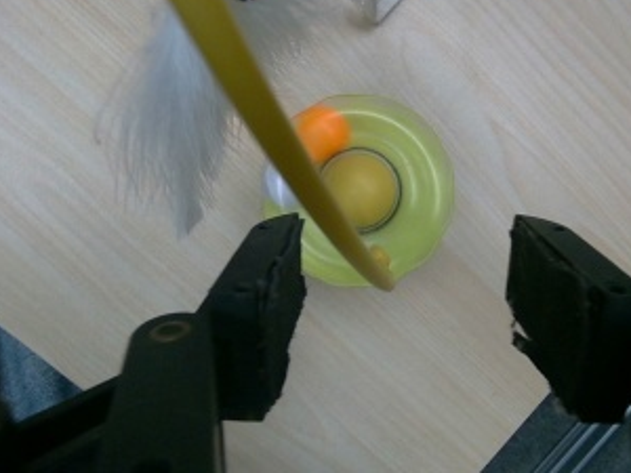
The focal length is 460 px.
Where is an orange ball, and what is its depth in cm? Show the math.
Location: (320, 122)
Edges: (309, 107), (336, 152)
Span in the image = √((336 - 309)² + (152 - 107)²) = 52 px
Real span ≈ 2.3 cm
Depth = focal length × real span / span in the image = 460 × 2.3 / 52 = 20.3 cm
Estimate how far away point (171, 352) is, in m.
0.06
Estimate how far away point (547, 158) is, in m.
0.27
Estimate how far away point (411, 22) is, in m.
0.25
